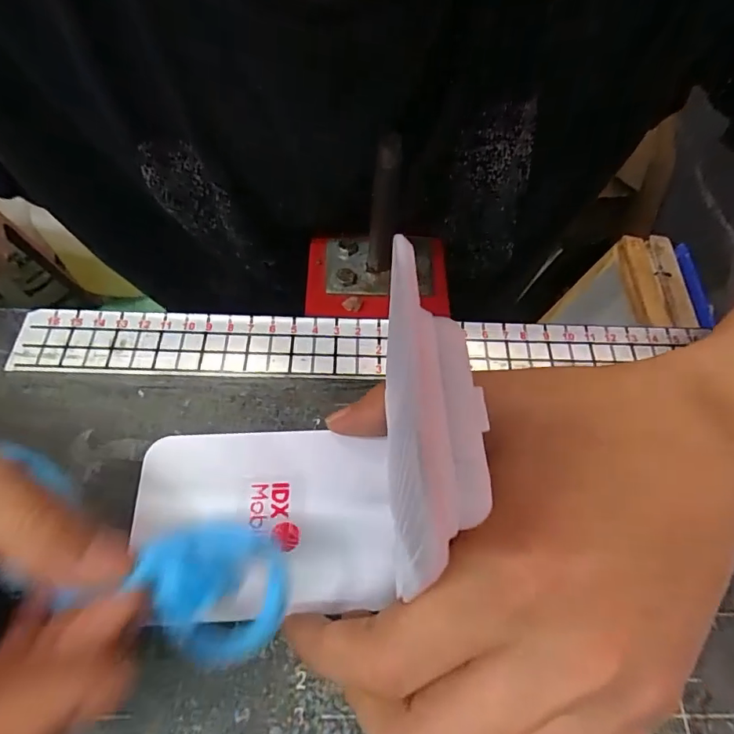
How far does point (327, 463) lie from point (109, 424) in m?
0.094

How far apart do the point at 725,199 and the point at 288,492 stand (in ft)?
2.729

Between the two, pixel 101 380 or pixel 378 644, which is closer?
pixel 378 644

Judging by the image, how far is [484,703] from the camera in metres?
0.112

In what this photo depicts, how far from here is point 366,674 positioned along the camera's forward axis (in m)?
0.119

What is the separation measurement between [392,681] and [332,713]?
5.3 centimetres

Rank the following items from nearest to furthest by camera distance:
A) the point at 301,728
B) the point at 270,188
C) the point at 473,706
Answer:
the point at 473,706 → the point at 301,728 → the point at 270,188

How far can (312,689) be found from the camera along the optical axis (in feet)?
0.521

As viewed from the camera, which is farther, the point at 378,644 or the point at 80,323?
the point at 80,323

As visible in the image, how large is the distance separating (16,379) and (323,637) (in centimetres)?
17.2

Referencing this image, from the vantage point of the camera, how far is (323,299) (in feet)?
0.864

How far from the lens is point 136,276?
0.987 feet

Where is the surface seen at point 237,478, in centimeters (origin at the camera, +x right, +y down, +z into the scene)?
(-5.0, 4.3, 18.4)

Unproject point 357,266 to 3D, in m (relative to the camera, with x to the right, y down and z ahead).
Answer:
(-0.005, -0.057, 0.270)

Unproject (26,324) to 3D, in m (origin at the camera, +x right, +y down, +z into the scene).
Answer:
(-0.155, -0.019, 0.219)

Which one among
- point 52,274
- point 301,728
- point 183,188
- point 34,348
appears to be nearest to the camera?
point 301,728

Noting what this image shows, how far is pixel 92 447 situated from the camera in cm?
19.4

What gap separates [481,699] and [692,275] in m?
0.838

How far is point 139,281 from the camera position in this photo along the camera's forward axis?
0.306 meters

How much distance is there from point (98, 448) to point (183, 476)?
1.61 inches

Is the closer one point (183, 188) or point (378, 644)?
point (378, 644)

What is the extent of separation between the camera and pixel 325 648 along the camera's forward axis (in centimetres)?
13.2

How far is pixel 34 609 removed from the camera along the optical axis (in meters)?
0.134
